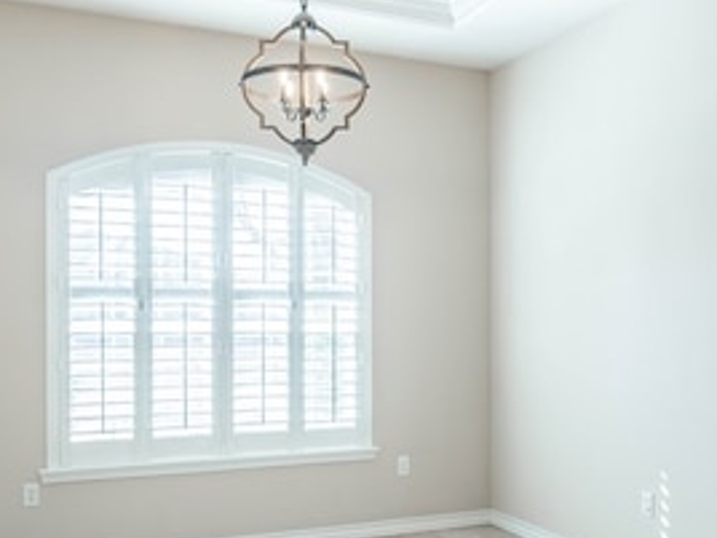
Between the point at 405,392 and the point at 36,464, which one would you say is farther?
the point at 405,392

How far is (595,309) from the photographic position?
4699 mm

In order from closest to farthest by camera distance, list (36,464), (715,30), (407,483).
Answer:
(715,30) < (36,464) < (407,483)

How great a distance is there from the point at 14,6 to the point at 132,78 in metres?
0.67

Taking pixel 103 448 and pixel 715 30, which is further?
pixel 103 448

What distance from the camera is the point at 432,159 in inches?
221

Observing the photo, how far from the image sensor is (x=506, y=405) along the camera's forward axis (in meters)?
5.51

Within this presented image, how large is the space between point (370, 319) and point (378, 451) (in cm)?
83

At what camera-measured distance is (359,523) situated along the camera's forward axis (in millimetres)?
5284

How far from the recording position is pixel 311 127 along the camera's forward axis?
5292mm

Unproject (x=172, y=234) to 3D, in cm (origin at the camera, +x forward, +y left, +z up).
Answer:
(495, 105, 18)

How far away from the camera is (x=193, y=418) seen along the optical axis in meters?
4.93

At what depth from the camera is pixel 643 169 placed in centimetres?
435

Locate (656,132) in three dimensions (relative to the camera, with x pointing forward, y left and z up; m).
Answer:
(4.26, -1.49, 0.67)

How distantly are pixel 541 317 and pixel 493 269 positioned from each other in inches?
25.0

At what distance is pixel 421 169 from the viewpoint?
5.58 meters

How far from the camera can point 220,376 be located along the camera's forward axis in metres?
5.01

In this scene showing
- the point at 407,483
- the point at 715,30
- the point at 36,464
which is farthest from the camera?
the point at 407,483

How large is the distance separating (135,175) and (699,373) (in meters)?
3.16

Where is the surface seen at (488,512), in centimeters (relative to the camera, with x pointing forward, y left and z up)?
(563, -88, -164)

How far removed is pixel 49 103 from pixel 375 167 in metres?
1.91

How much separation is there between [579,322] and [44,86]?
320 cm
